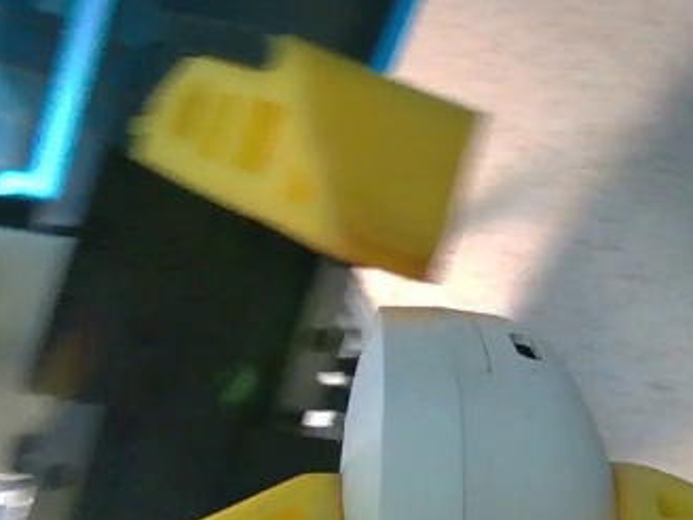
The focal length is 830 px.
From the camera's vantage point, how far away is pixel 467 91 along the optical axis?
1.632 feet

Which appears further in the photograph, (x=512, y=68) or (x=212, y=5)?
(x=212, y=5)

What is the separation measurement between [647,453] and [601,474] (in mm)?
246

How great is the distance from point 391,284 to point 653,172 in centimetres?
24.3

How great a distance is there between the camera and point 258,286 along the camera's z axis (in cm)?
16.2

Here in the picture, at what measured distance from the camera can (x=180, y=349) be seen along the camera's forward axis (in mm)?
166

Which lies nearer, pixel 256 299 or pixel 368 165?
pixel 368 165

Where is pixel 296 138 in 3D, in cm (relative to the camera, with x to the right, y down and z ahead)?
(-0.6, -1.6, 11.0)

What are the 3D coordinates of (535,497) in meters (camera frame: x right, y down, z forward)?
(0.017, 0.021, 0.073)

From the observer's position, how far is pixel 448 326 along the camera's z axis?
0.305 ft

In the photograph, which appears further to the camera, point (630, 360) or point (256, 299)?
point (630, 360)

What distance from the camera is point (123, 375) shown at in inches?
6.62

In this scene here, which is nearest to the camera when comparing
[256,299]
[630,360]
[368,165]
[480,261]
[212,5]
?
[368,165]

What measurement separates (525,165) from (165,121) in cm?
30.8

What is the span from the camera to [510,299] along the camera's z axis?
40.8 centimetres

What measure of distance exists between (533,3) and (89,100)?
356mm

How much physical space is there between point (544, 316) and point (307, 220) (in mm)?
292

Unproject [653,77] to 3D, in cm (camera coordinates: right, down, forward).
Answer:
(13.2, -7.9, 33.9)

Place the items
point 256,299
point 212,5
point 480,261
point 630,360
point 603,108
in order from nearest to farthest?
1. point 256,299
2. point 630,360
3. point 603,108
4. point 480,261
5. point 212,5

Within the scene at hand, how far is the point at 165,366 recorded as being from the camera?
0.167 m

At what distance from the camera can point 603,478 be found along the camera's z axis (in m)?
0.078

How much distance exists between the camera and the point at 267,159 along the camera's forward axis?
0.379ft
